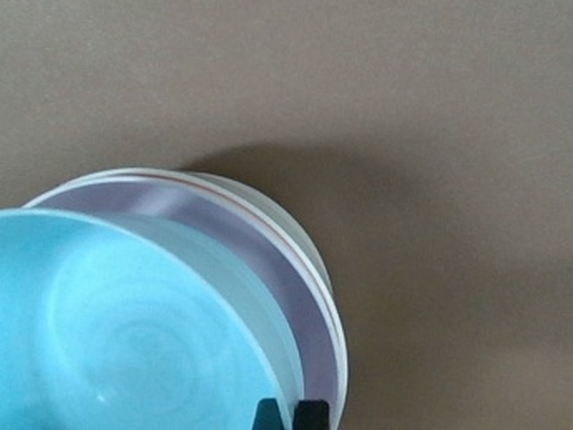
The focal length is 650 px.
### By how much does the camera's distance to point (429, 399) exceed its distance to point (288, 288)? Answer in a sentence.
How much farther point (429, 399) is than point (288, 288) from the camera: 47mm.

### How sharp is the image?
The image is a little soft and grainy.

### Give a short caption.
Stacked bowls on a brown surface

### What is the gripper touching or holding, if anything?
The rim of the light blue bowl

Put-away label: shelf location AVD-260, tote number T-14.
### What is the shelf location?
The shelf location is AVD-260.

### Compute the depth of the blue bowl located at (50, 356) in camera coordinates. Answer in a sentence.
The blue bowl located at (50, 356) has a depth from the camera of 210mm.

